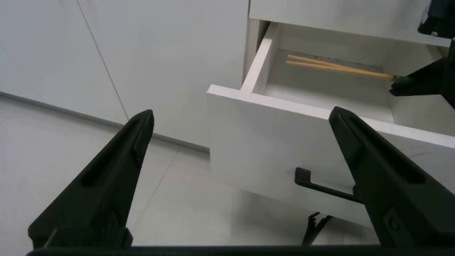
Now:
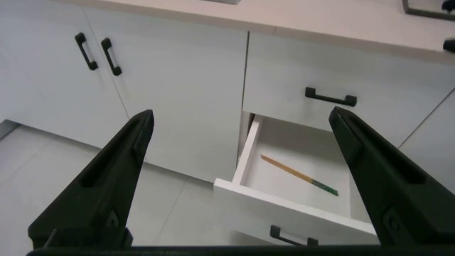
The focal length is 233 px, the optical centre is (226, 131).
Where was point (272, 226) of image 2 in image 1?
[298, 169]
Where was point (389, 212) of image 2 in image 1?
on the gripper
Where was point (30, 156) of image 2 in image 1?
out of view
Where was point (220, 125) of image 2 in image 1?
[218, 50]
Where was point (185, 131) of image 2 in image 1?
[172, 68]
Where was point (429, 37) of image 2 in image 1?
out of view
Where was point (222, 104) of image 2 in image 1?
[221, 9]
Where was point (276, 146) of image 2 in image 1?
[293, 87]
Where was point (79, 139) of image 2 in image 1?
[49, 100]
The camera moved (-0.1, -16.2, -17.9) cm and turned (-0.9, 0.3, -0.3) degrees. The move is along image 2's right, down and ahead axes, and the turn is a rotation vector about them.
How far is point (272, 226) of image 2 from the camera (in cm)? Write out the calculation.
In image 1: (298, 169)
Lens distortion: small
With the camera's turn undone = (298, 169) rotated by (0.9, -0.3, 0.3) degrees = (296, 166)
Shift in y = 166 - 226 = -60 px
Pixels from centre = 166 - 131 = 35 px
Depth = (focal length * move down - pixels from centre * move ahead) / shift = (233 * (-16.2) - 35 * (-17.9)) / (-60) = (-3774.6 - (-626.5)) / (-60) = -3148.1 / (-60) = 52.5 cm
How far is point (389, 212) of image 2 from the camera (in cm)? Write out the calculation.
In image 1: it moves with the camera, so can't triangulate
Estimated depth: about 8.4 cm
